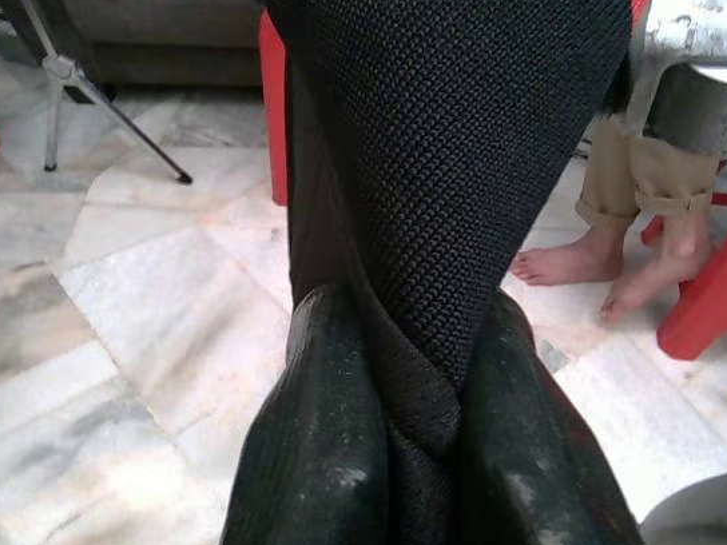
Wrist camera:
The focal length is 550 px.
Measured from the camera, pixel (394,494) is 62 mm away.
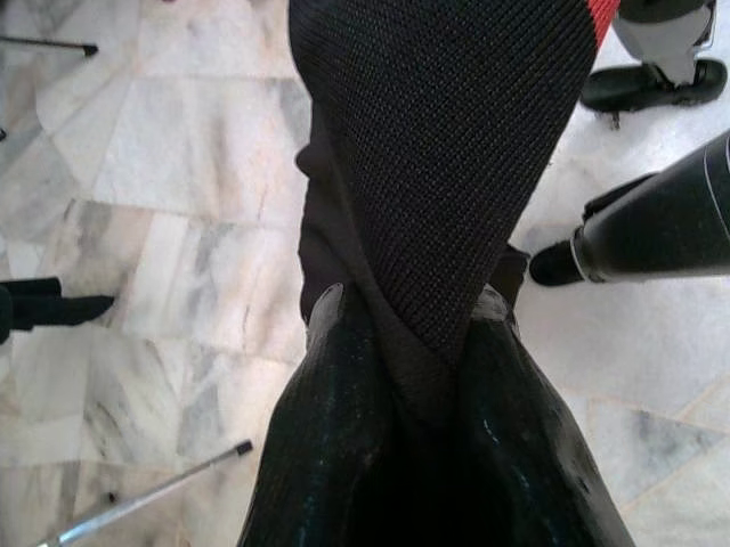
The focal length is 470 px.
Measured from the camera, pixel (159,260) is 1047 mm away.
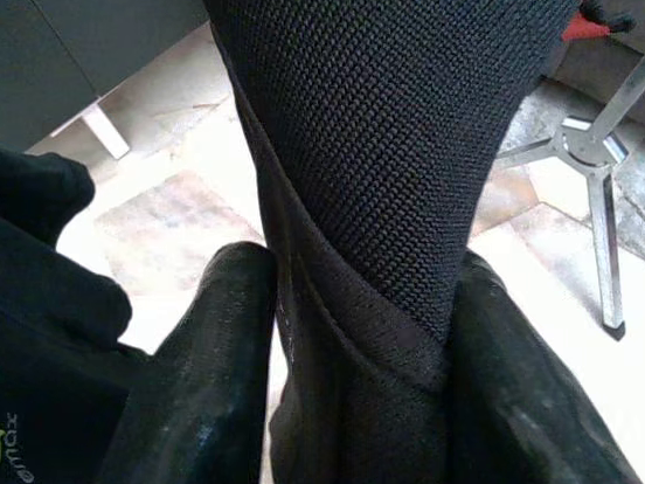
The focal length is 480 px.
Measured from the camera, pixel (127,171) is 916 mm away.
